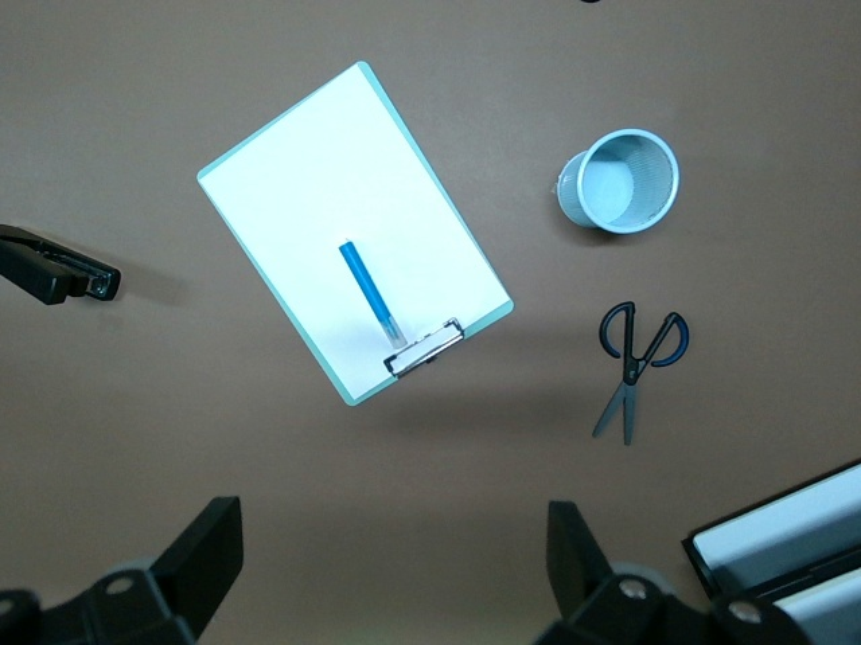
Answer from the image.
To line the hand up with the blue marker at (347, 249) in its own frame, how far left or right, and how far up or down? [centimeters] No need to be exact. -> 8 centimeters left, 9 centimeters up
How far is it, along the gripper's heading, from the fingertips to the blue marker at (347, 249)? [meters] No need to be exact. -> ~0.41 meters
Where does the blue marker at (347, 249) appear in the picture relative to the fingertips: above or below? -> above
